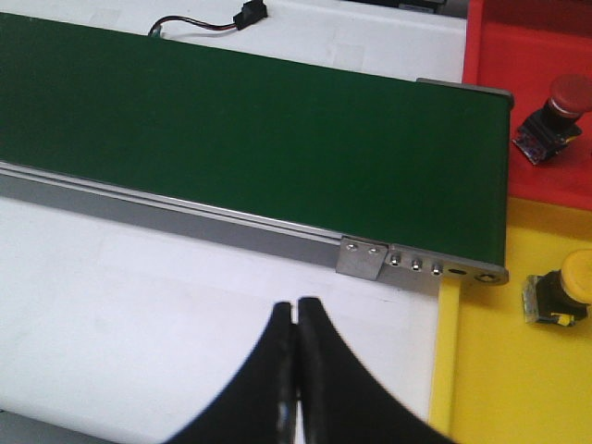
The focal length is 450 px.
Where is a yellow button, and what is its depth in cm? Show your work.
Pixel: (576, 268)
Endpoints: (576, 251), (576, 300)
Apparent size = 300 - 251 = 49 px
True size ≈ 3.2 cm
Distance = focal length * true size / apparent size = 450 * 3.2 / 49 = 29.4 cm
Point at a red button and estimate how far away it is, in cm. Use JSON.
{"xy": [570, 88], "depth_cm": 36.1}
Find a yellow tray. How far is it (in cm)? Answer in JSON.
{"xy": [512, 381], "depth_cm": 33.0}
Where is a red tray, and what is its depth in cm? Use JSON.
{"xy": [524, 42], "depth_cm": 49.1}
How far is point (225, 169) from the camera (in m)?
0.344
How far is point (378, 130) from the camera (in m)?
0.356
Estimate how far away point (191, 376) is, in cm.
34.3
